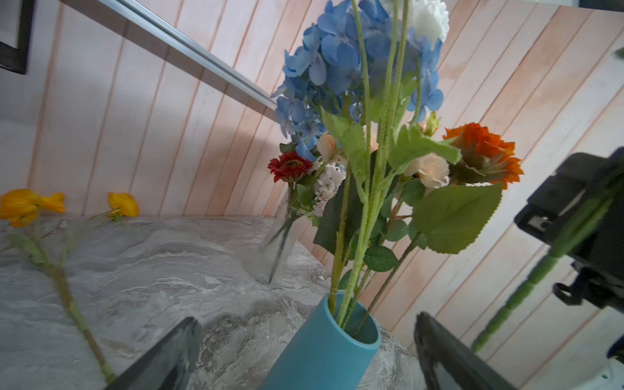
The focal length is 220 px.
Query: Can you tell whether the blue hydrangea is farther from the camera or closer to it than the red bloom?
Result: Closer
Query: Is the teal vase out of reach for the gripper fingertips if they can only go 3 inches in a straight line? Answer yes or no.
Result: Yes
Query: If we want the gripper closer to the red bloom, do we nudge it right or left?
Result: Left
